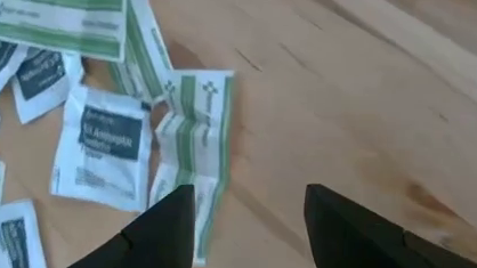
If a scanner read this picture from top to bottom, which of the green-and-white strip packet seen at (55, 15) or the green-and-white bandage strip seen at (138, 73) would get scanned first? -> the green-and-white strip packet
If a robot sorting these two by position mixed up its rule and ordered them right-to-left instead of left-to-right, which comes first, the green-and-white bandage strip or the green-and-white strip packet seen at (55, 15)? -> the green-and-white bandage strip
Cutting the photo along a vertical line between the green-and-white bandage strip and the green-and-white strip packet seen at (55, 15), which half, right or left, would the green-and-white bandage strip end up in? -> right
